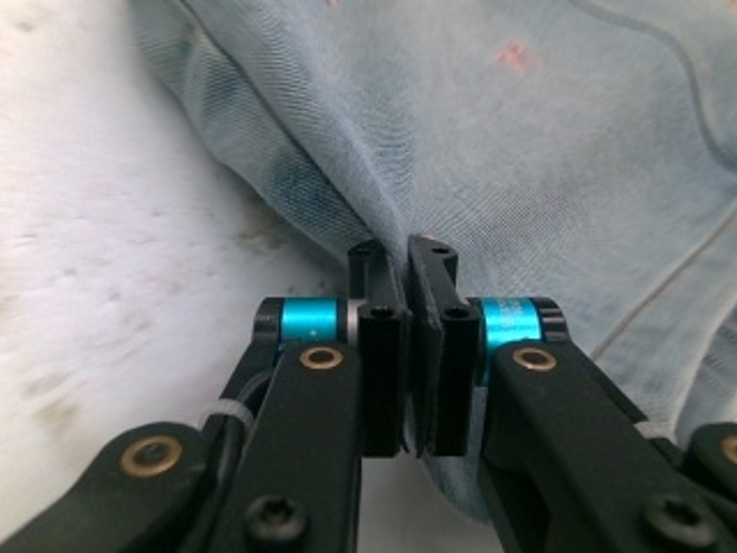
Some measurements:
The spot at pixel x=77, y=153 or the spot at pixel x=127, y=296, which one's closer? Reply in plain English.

Closer: the spot at pixel x=127, y=296

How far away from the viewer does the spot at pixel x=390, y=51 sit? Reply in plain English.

The camera is 18.2 centimeters from the spot at pixel x=390, y=51.

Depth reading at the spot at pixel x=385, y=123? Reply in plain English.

Looks like 16.2 centimeters.

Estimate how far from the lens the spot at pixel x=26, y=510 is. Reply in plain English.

10.0 centimeters.

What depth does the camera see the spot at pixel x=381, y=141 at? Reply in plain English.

Depth: 15.4 centimeters.

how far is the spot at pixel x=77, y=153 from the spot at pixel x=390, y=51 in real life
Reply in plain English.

roughly 11.1 centimeters

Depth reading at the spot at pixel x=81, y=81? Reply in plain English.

Close to 16.4 centimeters.

